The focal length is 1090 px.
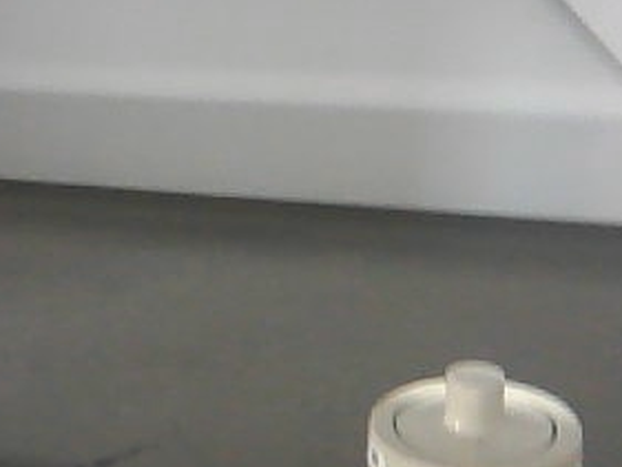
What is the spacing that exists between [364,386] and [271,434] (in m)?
0.081

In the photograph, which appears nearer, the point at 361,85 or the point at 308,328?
the point at 308,328

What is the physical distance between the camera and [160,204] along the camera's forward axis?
3.441ft

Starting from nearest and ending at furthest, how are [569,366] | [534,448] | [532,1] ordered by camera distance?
[534,448] < [569,366] < [532,1]

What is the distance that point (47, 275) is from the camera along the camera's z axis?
33.52 inches

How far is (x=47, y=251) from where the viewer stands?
91.4 centimetres

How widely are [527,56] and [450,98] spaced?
0.251ft

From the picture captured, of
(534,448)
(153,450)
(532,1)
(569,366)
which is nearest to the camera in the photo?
(534,448)

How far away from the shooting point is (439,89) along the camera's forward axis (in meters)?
0.982

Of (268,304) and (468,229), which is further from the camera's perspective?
(468,229)

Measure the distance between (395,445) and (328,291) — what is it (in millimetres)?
406

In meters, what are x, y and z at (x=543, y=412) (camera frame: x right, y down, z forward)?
(0.091, 0.070, 0.426)

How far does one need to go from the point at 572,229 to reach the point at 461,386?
0.579 metres

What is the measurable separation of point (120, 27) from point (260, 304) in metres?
0.398

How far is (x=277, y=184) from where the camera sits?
1.063 m

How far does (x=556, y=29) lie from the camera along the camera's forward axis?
0.932 meters

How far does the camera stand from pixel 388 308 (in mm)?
773

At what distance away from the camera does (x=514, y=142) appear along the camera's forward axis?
3.202 ft

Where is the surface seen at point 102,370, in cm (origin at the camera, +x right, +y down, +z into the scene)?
(-12.7, 8.4, 67.3)

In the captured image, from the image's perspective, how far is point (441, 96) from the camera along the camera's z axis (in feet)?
3.228

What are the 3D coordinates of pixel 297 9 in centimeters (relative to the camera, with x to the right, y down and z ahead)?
(-1.1, -20.0, 100.1)

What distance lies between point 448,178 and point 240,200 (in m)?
0.202

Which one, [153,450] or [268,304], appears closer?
[153,450]
